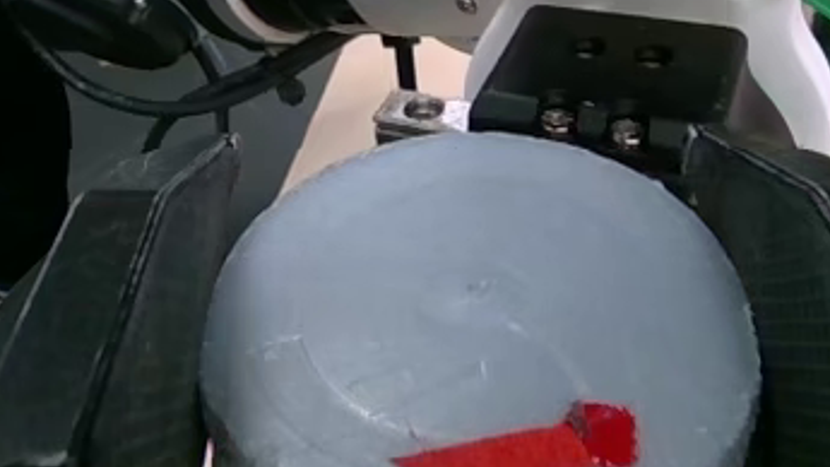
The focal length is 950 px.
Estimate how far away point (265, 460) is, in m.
0.070
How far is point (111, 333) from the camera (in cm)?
6.4
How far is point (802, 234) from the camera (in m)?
0.077
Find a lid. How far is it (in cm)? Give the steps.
Pixel: (477, 410)
Endpoints: (203, 381), (759, 381)
Apparent size = 759 − 203 = 556 px
Physical size ≈ 4.4 cm
Distance from the camera = focal length × physical size ÷ apparent size = 950 × 4.4 ÷ 556 = 7.5 cm
